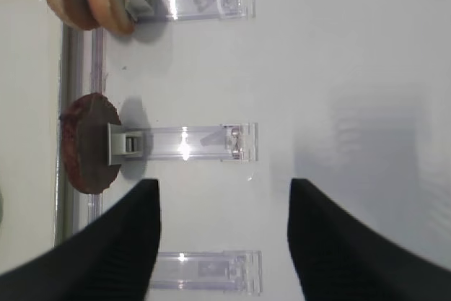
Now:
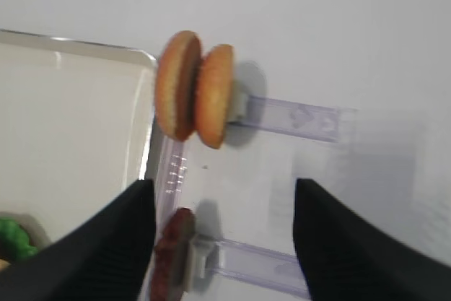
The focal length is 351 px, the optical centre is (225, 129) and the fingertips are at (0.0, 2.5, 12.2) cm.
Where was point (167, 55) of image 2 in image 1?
out of view
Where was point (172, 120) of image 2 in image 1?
out of view
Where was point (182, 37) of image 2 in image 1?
out of view
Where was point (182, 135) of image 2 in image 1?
[77, 18]
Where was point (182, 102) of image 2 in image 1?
out of view
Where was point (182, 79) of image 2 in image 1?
out of view
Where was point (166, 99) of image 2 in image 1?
out of view
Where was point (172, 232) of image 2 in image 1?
[78, 105]
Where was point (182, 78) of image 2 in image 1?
out of view
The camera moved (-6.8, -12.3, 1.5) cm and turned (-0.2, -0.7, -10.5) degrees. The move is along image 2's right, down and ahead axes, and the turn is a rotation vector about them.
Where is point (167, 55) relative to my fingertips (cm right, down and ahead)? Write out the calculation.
Same point in image 1: out of view, so can't triangulate
Depth ≈ 27.0 cm
Right of the camera = (x - centre x) × depth / focal length = (167 - 225) × 27.0 / 351 = -4.5 cm
Down from the camera = (y - centre y) × depth / focal length = (55 - 129) × 27.0 / 351 = -5.7 cm
Offset = (right, down, depth) - fingertips = (-4.5, -5.7, 27.0) - (0.0, 2.5, 12.2) = (-4.5, -8.2, 14.8) cm
Is that point where the fingertips would close? no
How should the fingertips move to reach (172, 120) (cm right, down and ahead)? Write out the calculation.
Same point in image 1: out of view, so can't triangulate
Depth ≈ 27.1 cm
Right of the camera = (x - centre x) × depth / focal length = (172 - 225) × 27.1 / 351 = -4.1 cm
Down from the camera = (y - centre y) × depth / focal length = (120 - 129) × 27.1 / 351 = -0.7 cm
Offset = (right, down, depth) - fingertips = (-4.1, -0.7, 27.1) - (0.0, 2.5, 12.2) = (-4.1, -3.2, 14.9) cm
Is that point where the fingertips would close? no
